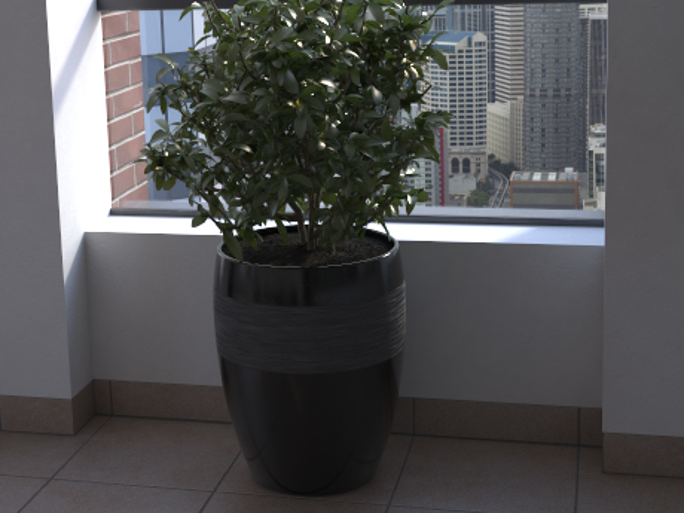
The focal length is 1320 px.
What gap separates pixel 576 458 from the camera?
3.19 meters

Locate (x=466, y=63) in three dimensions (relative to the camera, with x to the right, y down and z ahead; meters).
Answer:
(0.31, -0.48, 3.28)

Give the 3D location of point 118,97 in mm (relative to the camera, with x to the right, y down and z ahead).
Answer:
(-597, -424, 3473)

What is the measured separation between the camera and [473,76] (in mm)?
3281

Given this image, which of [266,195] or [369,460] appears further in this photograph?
[369,460]

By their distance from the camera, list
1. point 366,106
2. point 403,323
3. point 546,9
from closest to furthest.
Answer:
point 366,106 → point 403,323 → point 546,9

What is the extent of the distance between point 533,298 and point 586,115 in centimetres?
47

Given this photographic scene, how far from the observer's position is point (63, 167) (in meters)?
3.22

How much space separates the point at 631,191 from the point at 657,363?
40 centimetres

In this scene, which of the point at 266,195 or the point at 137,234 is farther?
the point at 137,234

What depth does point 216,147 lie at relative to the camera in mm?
2728

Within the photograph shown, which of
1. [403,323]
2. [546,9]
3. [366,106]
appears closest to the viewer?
[366,106]

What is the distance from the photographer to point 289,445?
2.93 m

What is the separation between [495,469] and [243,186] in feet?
3.00

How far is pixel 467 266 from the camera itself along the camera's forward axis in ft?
10.5

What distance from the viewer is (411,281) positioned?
3241mm

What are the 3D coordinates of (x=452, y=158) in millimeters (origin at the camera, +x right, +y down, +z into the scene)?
(279, -249, 3344)

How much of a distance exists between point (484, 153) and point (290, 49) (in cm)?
93

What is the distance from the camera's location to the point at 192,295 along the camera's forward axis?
3.36 m

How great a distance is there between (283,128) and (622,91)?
2.43 feet

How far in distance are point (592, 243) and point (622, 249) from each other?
0.19m

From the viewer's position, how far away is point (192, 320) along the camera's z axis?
3378mm

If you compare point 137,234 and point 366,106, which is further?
point 137,234
